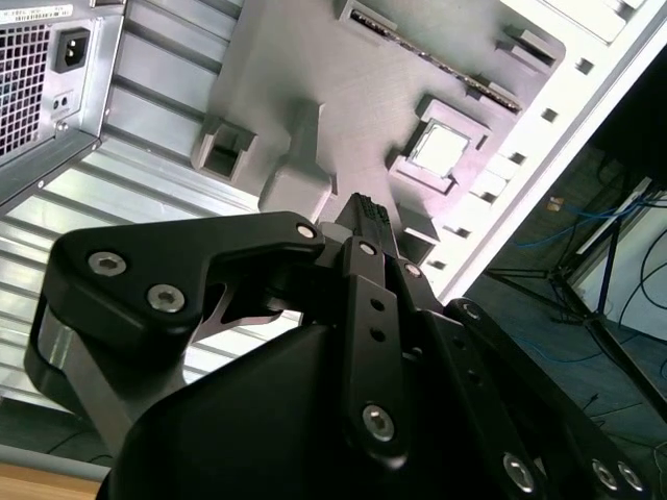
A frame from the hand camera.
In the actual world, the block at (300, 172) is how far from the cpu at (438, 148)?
The block at (300, 172) and the cpu at (438, 148) are 16.2 cm apart.

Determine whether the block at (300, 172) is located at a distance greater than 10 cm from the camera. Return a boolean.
True

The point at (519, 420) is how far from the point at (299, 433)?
The real-world distance between the point at (299, 433) and the point at (519, 420) is approximately 6.1 cm.

